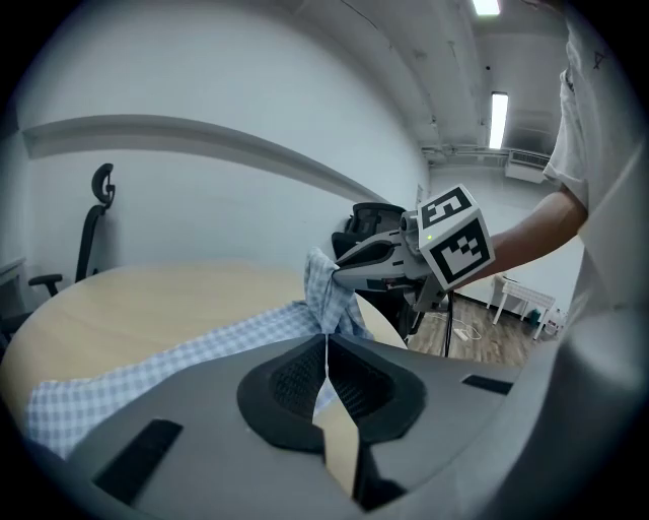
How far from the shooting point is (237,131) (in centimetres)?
70.3

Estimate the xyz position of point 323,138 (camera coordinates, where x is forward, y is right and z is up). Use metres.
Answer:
(1.095, 0.000, 1.023)

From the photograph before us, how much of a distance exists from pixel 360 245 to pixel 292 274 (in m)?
0.46

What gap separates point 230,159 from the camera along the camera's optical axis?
83.4 cm

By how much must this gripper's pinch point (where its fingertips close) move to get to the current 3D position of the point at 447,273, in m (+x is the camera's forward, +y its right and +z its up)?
(0.017, 0.114, 0.040)

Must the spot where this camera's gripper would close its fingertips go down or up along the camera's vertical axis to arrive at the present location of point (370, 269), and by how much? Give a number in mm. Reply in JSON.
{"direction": "up", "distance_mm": 42}

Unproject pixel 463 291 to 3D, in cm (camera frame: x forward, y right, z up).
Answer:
(259.7, 300.8, -68.4)

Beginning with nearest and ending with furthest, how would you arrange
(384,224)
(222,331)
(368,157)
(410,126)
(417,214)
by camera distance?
(417,214) < (222,331) < (384,224) < (368,157) < (410,126)

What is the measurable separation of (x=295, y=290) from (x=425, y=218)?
0.42 meters

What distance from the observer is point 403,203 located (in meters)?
2.34

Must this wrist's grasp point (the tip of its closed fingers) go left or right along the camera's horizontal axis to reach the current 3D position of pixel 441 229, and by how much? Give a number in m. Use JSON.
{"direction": "right", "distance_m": 0.096}

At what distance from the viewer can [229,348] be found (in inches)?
7.67

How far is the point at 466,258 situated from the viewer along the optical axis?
11.4cm

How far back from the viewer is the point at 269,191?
3.539 ft

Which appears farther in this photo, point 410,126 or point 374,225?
point 410,126

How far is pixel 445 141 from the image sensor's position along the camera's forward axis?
2084 mm

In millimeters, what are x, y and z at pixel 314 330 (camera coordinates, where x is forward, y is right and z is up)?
(296, -19, -143)

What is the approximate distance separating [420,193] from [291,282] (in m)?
3.54

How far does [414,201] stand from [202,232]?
3.32 metres

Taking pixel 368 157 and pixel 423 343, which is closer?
pixel 423 343

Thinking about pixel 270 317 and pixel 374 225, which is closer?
pixel 270 317

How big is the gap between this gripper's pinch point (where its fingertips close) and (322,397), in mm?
143

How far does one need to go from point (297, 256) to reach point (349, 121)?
144.3cm

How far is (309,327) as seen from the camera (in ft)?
0.99

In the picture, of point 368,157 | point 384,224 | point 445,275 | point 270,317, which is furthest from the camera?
point 368,157

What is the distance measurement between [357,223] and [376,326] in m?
0.56

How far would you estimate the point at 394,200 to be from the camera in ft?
6.94
